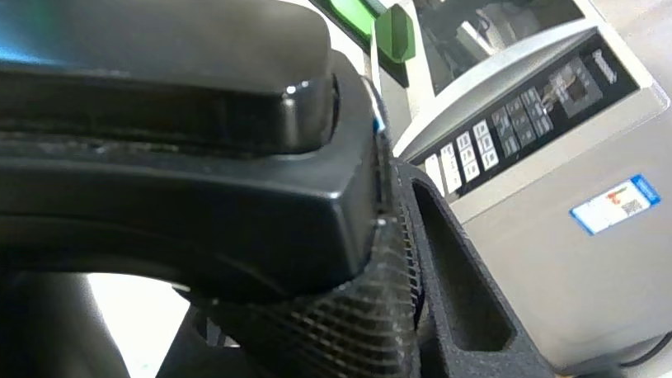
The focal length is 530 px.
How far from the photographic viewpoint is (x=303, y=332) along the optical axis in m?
0.060

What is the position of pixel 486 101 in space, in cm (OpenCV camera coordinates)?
(14.5, -8.5, 52.9)

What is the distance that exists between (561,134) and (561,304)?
0.779ft

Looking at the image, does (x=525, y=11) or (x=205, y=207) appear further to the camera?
(x=525, y=11)

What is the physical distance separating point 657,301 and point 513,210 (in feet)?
0.774

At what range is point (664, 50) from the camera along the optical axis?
0.880m

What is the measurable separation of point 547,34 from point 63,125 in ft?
1.692

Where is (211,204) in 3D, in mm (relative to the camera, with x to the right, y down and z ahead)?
(-13, 2, 52)

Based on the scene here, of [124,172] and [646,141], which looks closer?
[124,172]

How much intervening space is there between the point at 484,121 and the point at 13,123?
49.8cm

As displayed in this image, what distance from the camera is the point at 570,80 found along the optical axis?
46.6 cm

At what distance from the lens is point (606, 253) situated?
551 mm

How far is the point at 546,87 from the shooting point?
1.575 ft

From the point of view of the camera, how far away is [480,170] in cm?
49.1

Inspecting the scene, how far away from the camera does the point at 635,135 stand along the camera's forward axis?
452mm

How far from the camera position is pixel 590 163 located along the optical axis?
1.540 ft

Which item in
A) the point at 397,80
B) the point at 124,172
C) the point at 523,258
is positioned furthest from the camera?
the point at 397,80

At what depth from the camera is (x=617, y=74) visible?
43.9 cm

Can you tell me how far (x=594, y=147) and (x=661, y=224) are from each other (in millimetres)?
135

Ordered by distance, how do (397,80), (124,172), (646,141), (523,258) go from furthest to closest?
(397,80), (523,258), (646,141), (124,172)

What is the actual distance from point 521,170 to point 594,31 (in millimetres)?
128

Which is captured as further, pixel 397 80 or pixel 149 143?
pixel 397 80

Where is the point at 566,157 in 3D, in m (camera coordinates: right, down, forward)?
(0.192, -0.026, 0.461)
